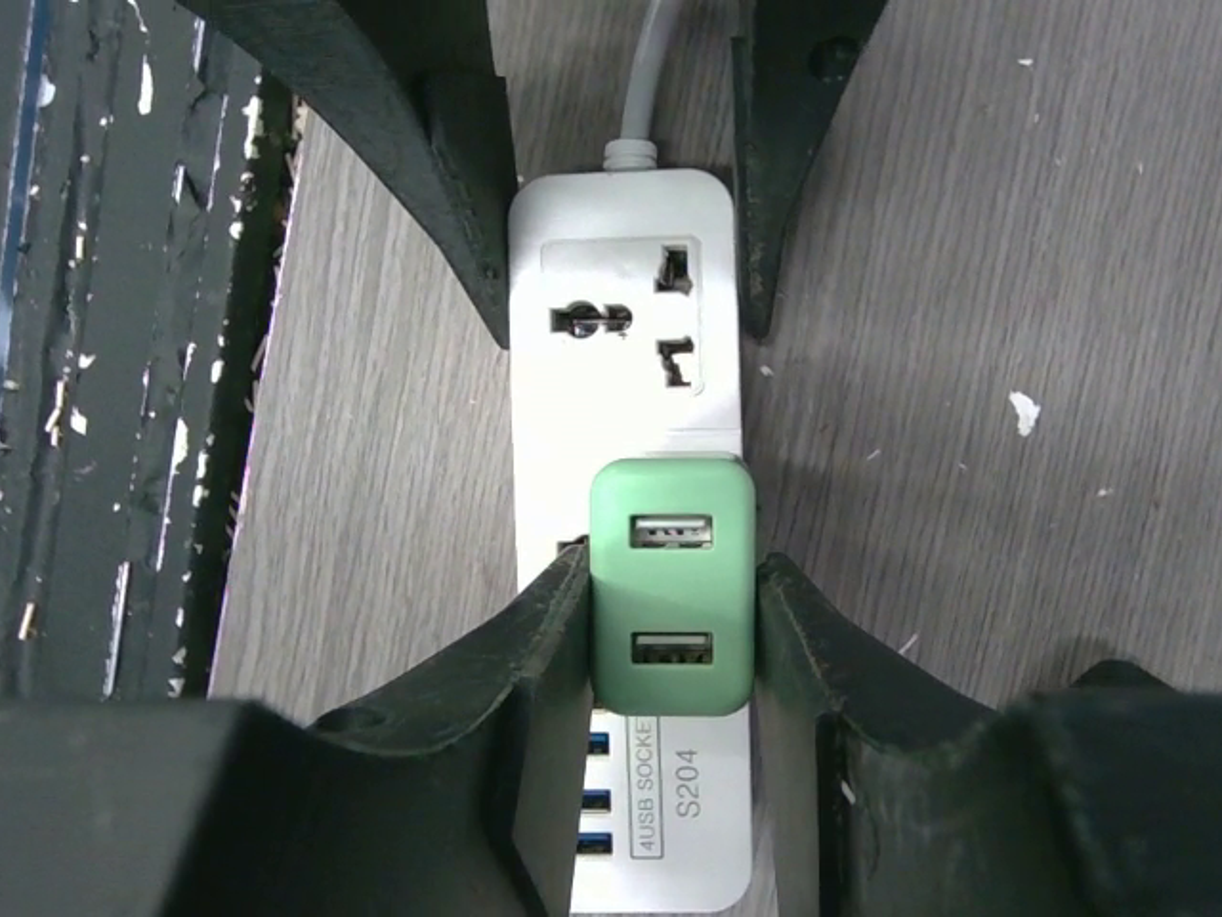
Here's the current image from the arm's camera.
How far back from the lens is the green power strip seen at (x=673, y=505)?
around 4.9in
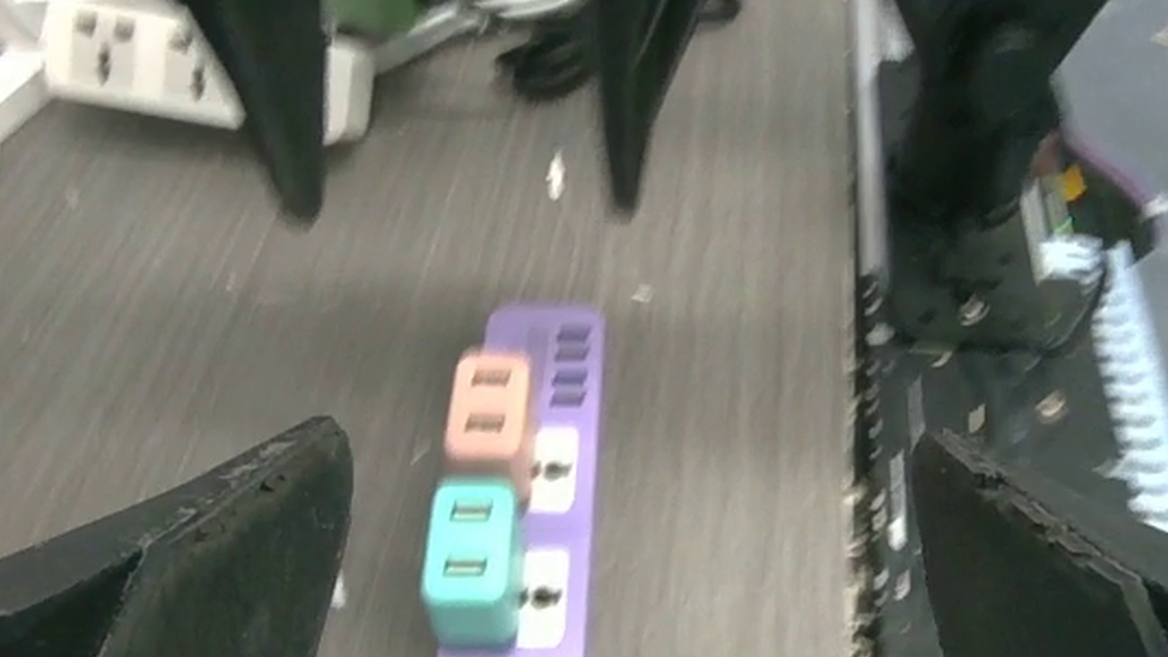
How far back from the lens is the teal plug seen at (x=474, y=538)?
around 11.2in
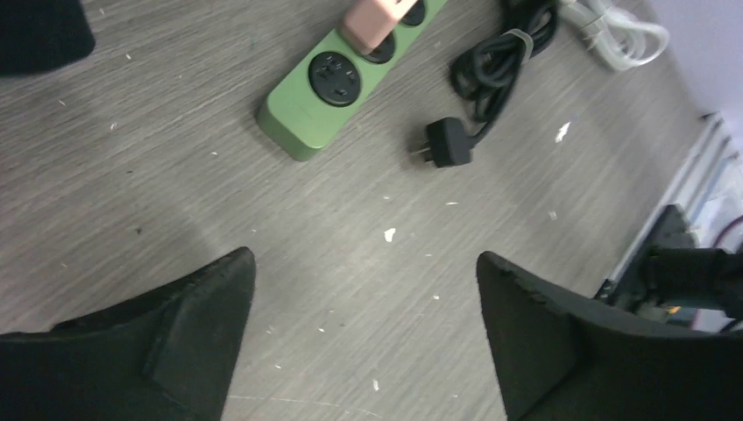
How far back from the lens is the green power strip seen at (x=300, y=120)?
around 8.9in
